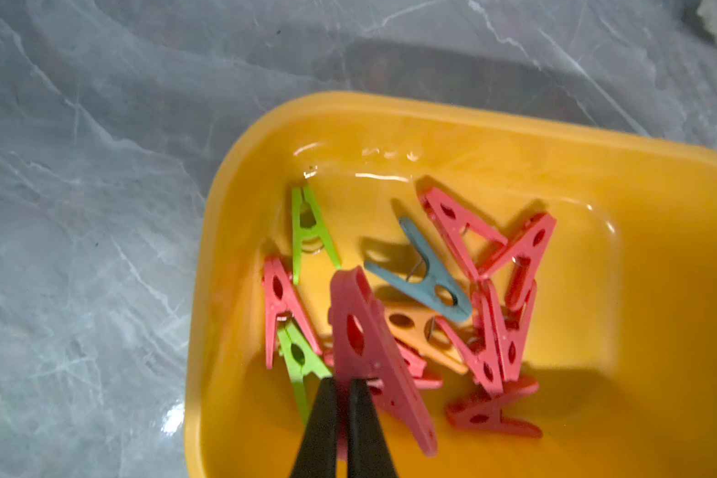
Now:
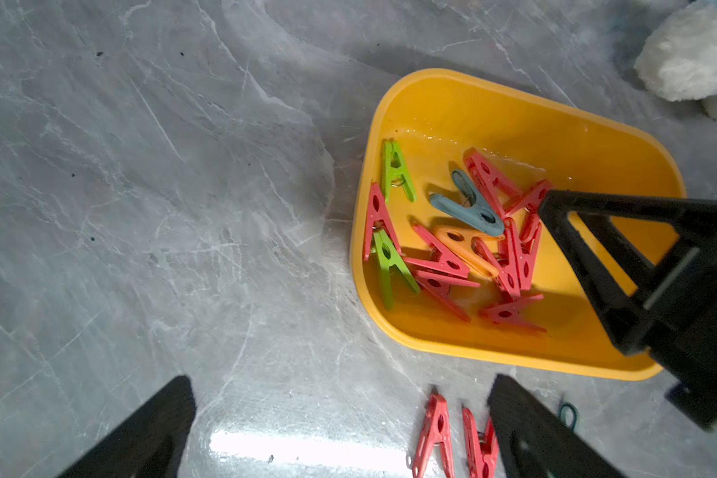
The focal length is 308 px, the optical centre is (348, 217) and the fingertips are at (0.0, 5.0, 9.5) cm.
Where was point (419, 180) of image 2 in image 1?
[348, 234]
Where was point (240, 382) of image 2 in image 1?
out of view
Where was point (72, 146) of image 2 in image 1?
out of view
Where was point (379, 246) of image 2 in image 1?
[287, 348]
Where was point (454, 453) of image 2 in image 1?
out of view
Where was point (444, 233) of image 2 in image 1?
[386, 315]
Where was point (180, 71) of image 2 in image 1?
out of view
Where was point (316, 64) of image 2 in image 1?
[184, 79]
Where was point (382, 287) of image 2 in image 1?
[296, 402]
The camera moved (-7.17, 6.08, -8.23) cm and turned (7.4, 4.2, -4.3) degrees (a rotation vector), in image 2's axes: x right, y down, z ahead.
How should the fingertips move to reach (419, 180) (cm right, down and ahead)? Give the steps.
In image 1: (348, 234)
Lens distortion: small
Corrected for the turn = (348, 234) rotated by (-7.4, -4.2, 4.3) degrees = (322, 274)
Shift in x = 322 − 419 = -97 px
Pixels from centre = 322 − 348 = -26 px
Depth = (focal length × move right − pixels from centre × move ahead) ÷ shift = (308 × (-7.17) − (-26) × (-8.23)) ÷ (-97) = (-2208.36 − 213.98) ÷ (-97) = -2422.34 ÷ (-97) = 25.0 cm
Right of the camera ≈ 5.7 cm
Down from the camera ≈ -2.8 cm
From the fingertips = (right, down, depth) − fingertips = (5.7, -2.8, 25.0) − (0.0, 5.0, 9.5) = (5.7, -7.8, 15.5) cm
Between the fingers? no
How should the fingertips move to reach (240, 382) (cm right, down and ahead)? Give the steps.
In image 1: out of view, so can't triangulate
Estimated depth ≈ 21.5 cm
Right of the camera ≈ -7.5 cm
Down from the camera ≈ 10.8 cm
From the fingertips = (right, down, depth) − fingertips = (-7.5, 10.8, 21.5) − (0.0, 5.0, 9.5) = (-7.5, 5.8, 12.0) cm
Between the fingers? no
